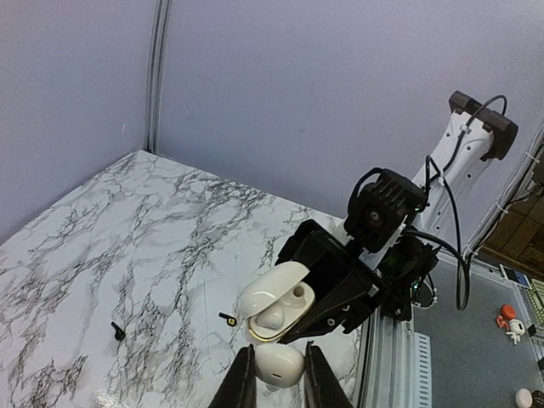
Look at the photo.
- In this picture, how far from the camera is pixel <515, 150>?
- The distance from the camera to pixel <515, 150> is 0.534 m.
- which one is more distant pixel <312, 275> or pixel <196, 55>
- Between pixel <312, 275> and pixel <196, 55>, the more distant from the lens is pixel <196, 55>.
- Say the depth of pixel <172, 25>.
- In camera coordinates, pixel <172, 25> has a depth of 0.635 m.
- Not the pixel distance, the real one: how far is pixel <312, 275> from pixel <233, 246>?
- Pixel <312, 275> and pixel <233, 246> are 0.343 m apart.
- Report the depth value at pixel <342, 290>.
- Pixel <342, 290> sits 0.208 m from the camera.
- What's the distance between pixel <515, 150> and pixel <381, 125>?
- The estimated distance from pixel <381, 125> to pixel <515, 150> is 0.364 m.
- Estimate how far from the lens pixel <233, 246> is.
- As far as I can tell, pixel <233, 246> is 0.567 m from the camera.
